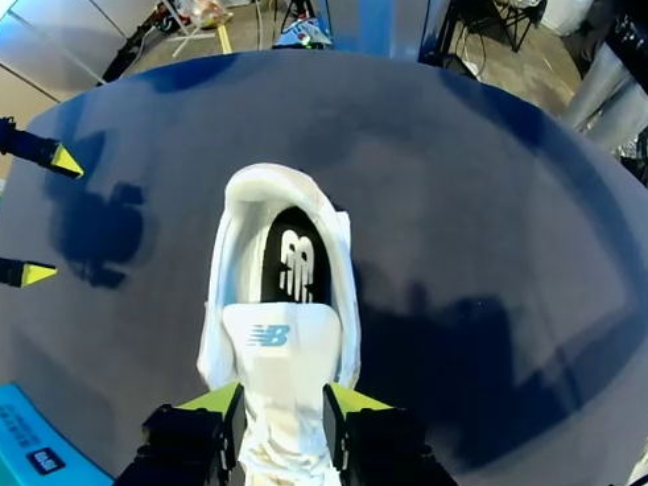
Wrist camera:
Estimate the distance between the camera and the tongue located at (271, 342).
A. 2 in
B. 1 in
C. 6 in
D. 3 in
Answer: C
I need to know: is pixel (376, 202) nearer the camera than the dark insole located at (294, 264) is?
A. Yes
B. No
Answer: B
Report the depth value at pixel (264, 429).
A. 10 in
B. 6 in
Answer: B
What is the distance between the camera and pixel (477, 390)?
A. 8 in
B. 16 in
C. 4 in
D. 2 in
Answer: A
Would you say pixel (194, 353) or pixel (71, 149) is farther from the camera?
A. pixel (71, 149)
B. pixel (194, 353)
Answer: A
